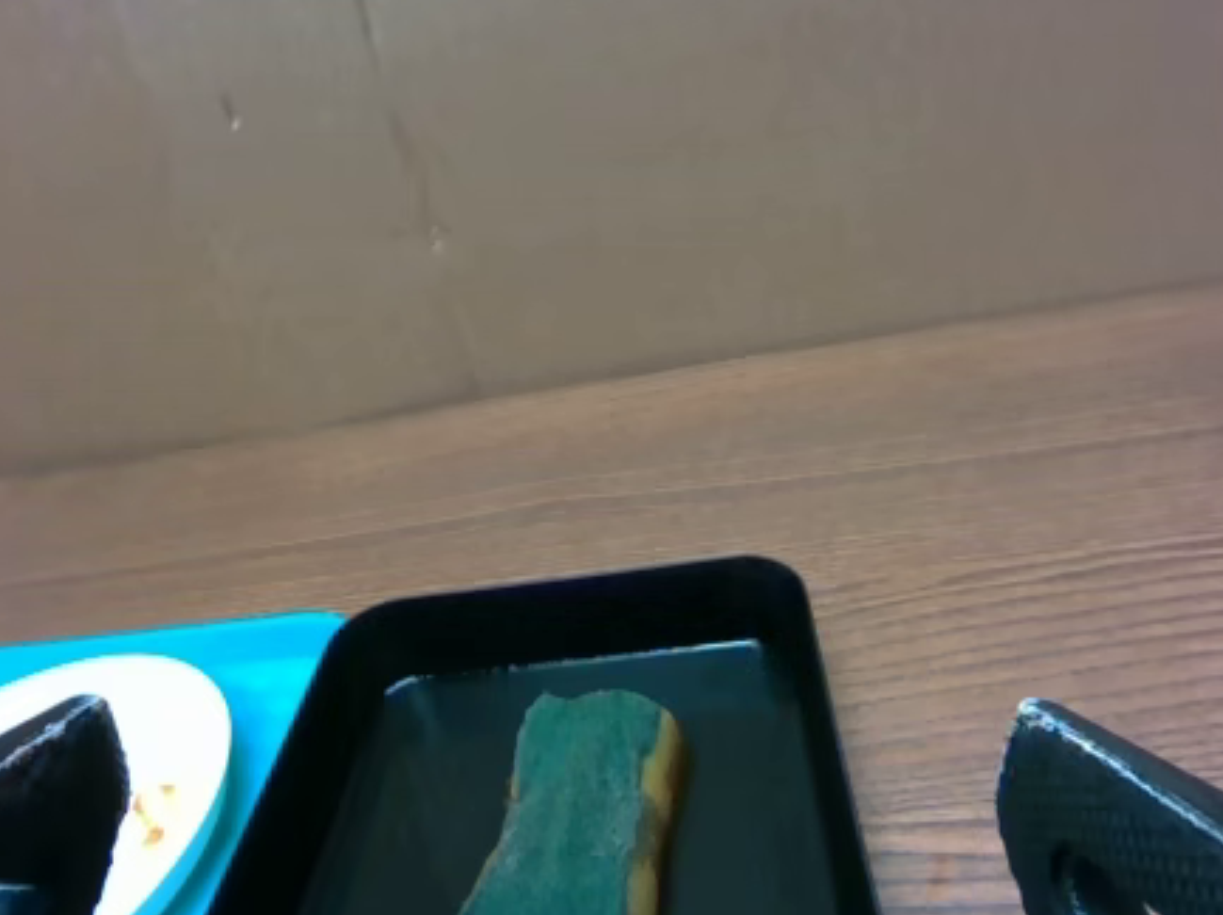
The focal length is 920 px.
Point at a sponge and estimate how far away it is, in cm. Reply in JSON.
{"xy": [600, 744], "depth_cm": 30.0}
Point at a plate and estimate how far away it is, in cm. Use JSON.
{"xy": [165, 701], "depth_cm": 38.8}
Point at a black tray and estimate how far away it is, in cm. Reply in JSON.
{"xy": [374, 828], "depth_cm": 32.0}
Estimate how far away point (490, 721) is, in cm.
35.6
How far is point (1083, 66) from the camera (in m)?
0.52
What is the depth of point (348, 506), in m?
0.55
